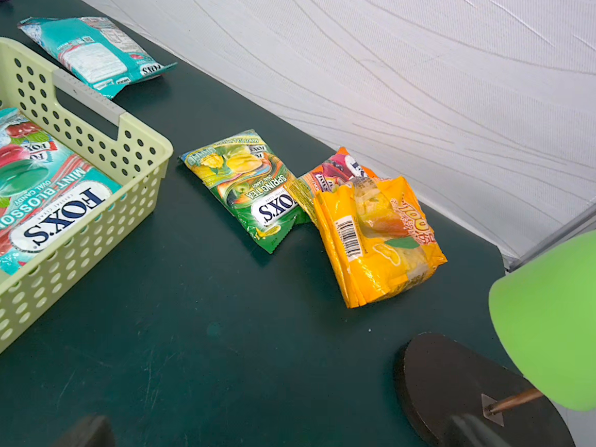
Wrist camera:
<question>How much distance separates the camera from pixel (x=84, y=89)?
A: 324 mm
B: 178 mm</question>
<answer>A</answer>
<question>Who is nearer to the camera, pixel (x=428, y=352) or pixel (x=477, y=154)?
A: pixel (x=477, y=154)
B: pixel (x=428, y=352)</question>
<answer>B</answer>
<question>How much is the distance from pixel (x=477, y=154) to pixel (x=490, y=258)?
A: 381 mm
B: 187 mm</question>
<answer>B</answer>
